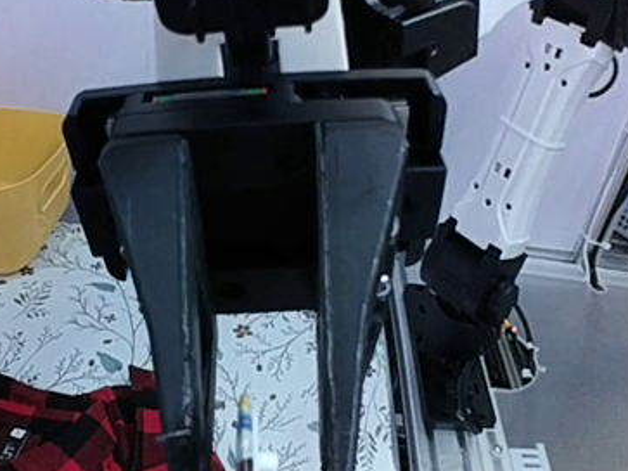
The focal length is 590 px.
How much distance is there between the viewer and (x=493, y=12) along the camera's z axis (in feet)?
0.929

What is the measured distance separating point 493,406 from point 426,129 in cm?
44.0

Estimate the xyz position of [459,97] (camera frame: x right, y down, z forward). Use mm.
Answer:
(170, -158, 660)

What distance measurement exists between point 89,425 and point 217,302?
0.309 metres

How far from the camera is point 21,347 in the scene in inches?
19.75

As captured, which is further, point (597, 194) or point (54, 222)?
point (597, 194)

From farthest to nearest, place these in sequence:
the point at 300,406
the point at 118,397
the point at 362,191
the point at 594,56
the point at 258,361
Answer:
the point at 258,361
the point at 300,406
the point at 118,397
the point at 594,56
the point at 362,191

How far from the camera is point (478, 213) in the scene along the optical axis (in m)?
0.484

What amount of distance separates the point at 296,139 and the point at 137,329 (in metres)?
0.460

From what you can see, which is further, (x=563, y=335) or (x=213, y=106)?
(x=563, y=335)

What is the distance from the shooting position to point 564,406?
548 millimetres

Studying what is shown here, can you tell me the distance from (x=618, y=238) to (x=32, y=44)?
2.857 ft

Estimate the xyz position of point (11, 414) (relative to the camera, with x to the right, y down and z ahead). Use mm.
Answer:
(-250, 151, 431)

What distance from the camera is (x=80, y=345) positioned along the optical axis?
1.704 feet

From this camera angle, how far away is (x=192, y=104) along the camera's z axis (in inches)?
5.65

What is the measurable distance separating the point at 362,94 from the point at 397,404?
0.428 m

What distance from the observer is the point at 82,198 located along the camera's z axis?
15.6 cm

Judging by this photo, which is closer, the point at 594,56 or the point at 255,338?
the point at 594,56

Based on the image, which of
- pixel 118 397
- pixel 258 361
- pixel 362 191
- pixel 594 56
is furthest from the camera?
pixel 258 361

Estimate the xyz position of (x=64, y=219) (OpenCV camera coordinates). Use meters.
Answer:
(-0.306, -0.021, 0.681)

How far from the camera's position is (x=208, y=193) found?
15.2cm

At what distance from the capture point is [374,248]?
120 millimetres

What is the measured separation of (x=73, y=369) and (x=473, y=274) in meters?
0.362
